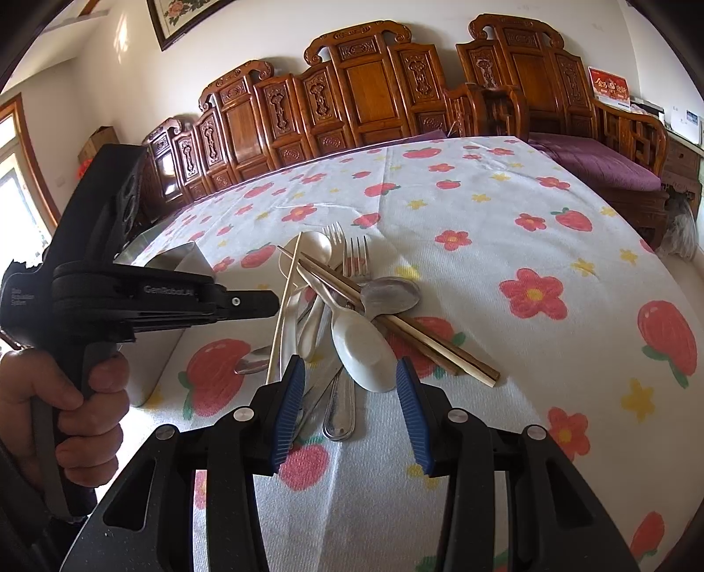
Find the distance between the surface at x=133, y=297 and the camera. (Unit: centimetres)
The surface at x=133, y=297 sits about 8.8 centimetres away.

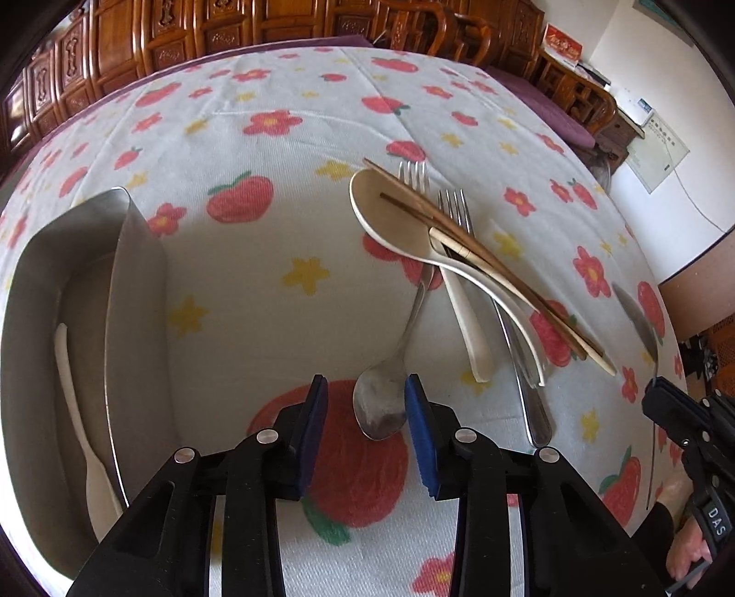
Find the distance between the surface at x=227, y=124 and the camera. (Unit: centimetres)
The surface at x=227, y=124 sits about 20.5 centimetres away.

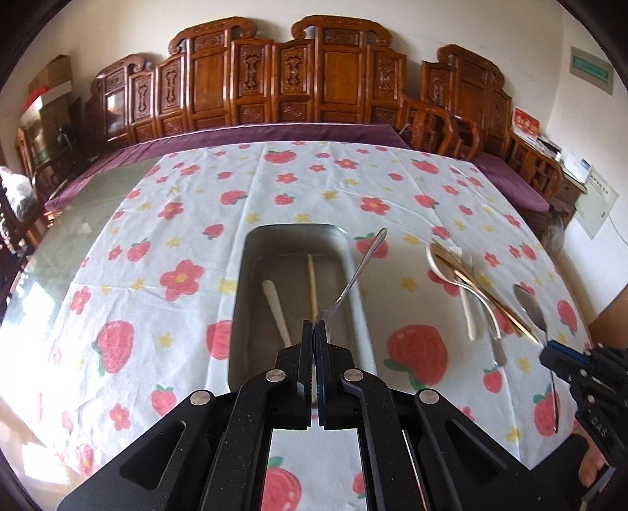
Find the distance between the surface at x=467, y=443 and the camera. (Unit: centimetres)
The surface at x=467, y=443 sits about 4.5 centimetres away.

